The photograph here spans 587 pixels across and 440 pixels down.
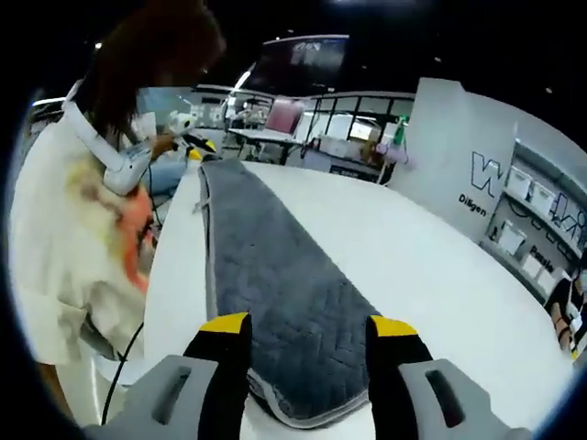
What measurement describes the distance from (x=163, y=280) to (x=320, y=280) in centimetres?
19.2

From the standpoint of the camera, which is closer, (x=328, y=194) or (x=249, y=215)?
(x=249, y=215)

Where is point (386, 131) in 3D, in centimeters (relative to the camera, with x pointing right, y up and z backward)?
(172.9, 206.4, -347.0)

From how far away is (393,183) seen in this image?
9.021ft

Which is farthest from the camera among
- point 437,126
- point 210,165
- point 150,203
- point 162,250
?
point 437,126

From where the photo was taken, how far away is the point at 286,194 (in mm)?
526

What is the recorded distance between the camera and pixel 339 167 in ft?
8.102

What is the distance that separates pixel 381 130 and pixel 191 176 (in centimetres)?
418.6

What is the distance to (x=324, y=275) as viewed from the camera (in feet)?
0.827

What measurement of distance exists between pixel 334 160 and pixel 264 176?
6.352 feet

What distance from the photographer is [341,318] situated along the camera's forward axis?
194mm

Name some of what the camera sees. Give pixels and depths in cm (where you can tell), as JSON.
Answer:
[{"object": "person", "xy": [73, 239]}, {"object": "towel", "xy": [301, 312], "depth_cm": 19.0}, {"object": "table", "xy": [413, 267], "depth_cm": 34.4}, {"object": "cable", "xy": [119, 369]}]

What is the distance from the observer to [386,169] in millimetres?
2635

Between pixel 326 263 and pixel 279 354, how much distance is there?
157 millimetres

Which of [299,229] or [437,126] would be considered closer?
[299,229]

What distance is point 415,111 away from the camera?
87.52 inches

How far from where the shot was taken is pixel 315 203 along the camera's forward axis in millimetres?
521

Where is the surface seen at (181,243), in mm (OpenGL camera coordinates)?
(-176, -20, -237)
